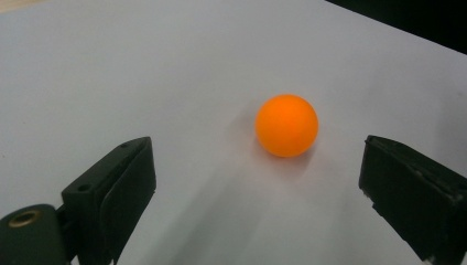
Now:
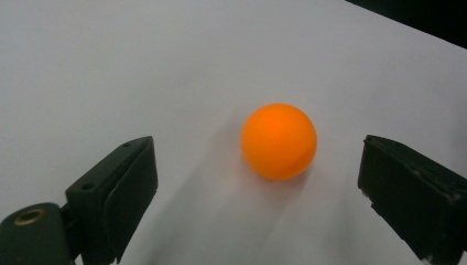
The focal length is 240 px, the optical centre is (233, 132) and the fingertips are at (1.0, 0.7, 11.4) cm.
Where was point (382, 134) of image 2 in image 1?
[380, 128]
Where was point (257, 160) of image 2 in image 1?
[268, 141]
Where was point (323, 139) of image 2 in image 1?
[325, 126]
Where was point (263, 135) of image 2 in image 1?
[274, 120]
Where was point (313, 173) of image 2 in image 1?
[316, 154]
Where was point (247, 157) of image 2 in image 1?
[260, 138]
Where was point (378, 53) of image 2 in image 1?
[375, 55]
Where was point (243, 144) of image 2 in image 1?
[257, 128]
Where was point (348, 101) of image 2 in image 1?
[347, 95]
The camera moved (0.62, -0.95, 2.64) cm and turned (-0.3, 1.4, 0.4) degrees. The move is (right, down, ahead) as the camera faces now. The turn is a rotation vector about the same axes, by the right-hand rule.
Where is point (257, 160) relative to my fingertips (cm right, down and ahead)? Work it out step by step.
Match in image 1: (268, 141)
Lens distortion: small
With the camera's turn undone = (268, 141) rotated by (0.3, -1.4, -0.4) degrees = (262, 139)
Shift in y = 139 - 160 = -21 px
Pixels from centre = 139 - 132 = 7 px
Depth = (focal length * move down - pixels from centre * move ahead) / shift = (240 * (-0.95) - 7 * 2.64) / (-21) = (-228 - 18.48) / (-21) = -246.48 / (-21) = 11.7 cm
Right of the camera = (x - centre x) * depth / focal length = (257 - 233) * 11.7 / 240 = 1.2 cm
Down from the camera = (y - centre y) * depth / focal length = (160 - 132) * 11.7 / 240 = 1.4 cm
From the fingertips = (right, down, depth) - fingertips = (1.2, 1.4, 11.7) - (1.0, 0.7, 11.4) = (0.2, 0.7, 0.3) cm
Would closing now pinch that exact spot? yes
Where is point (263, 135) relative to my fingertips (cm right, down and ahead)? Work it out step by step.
Match in image 1: (274, 120)
Lens distortion: small
With the camera's turn undone = (274, 120) rotated by (0.3, -1.4, -0.4) degrees = (268, 119)
Shift in y = 119 - 135 = -16 px
Pixels from centre = 119 - 132 = -13 px
Depth = (focal length * move down - pixels from centre * move ahead) / shift = (240 * (-0.95) - (-13) * 2.64) / (-16) = (-228 - (-34.32)) / (-16) = -193.68 / (-16) = 12.1 cm
Right of the camera = (x - centre x) * depth / focal length = (263 - 233) * 12.1 / 240 = 1.5 cm
Down from the camera = (y - centre y) * depth / focal length = (135 - 132) * 12.1 / 240 = 0.2 cm
From the fingertips = (right, down, depth) - fingertips = (1.5, 0.2, 12.1) - (1.0, 0.7, 11.4) = (0.5, -0.5, 0.7) cm
Would closing now pinch that exact spot? maybe
